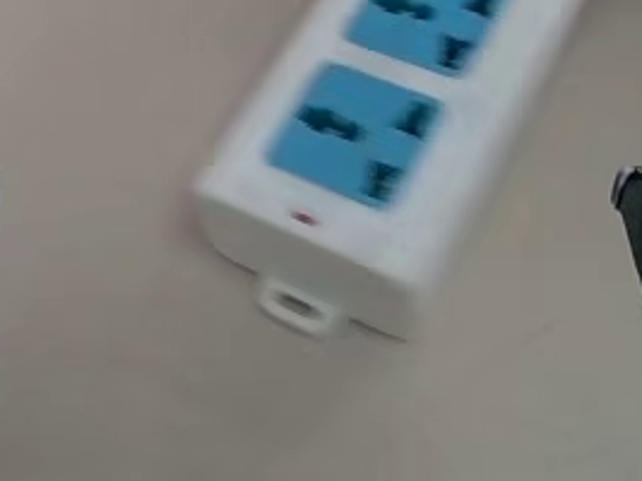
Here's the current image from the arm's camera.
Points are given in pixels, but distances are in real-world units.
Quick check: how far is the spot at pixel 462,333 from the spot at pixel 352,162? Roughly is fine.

51 mm

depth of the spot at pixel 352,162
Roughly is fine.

224 mm

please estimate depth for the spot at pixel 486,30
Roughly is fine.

238 mm

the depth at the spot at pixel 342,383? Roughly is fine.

236 mm

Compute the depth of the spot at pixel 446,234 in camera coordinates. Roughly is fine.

217 mm

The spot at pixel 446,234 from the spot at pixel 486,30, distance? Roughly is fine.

57 mm

